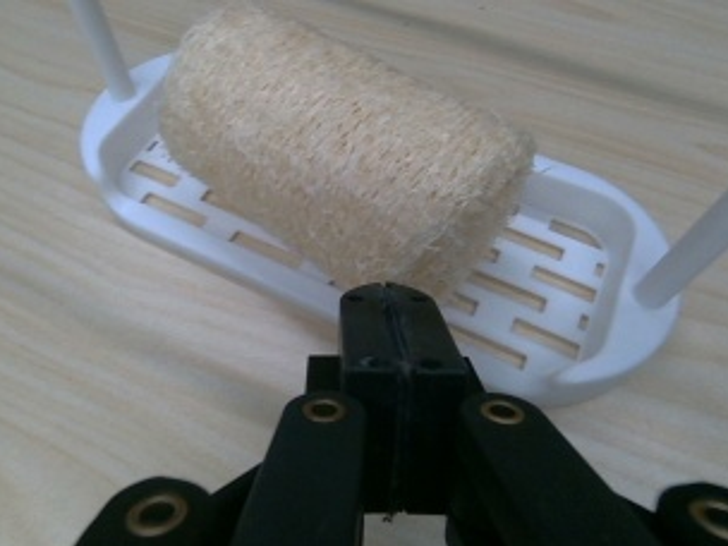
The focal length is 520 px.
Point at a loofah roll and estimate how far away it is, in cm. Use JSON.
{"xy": [374, 171], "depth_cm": 10.5}
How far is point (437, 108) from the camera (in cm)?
10.3
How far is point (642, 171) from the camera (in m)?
0.159
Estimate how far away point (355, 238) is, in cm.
10.5
